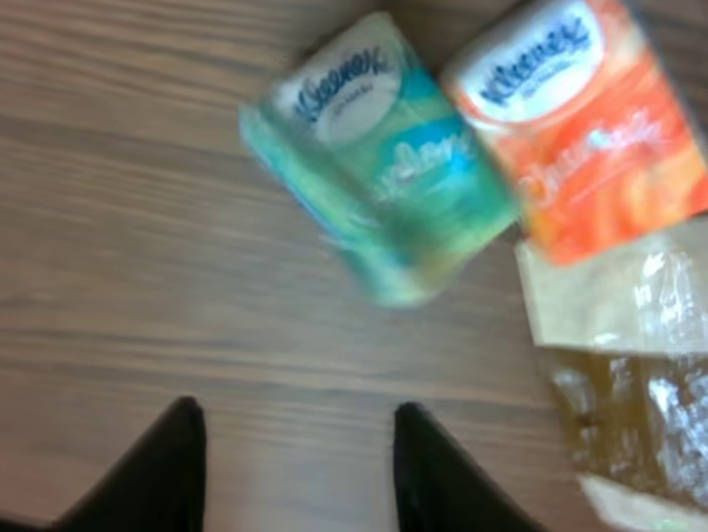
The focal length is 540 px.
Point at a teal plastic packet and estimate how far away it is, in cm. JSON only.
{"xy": [357, 132], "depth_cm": 15.5}
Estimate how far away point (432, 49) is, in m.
0.17
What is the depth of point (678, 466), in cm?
19.1
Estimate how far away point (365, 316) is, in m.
0.23
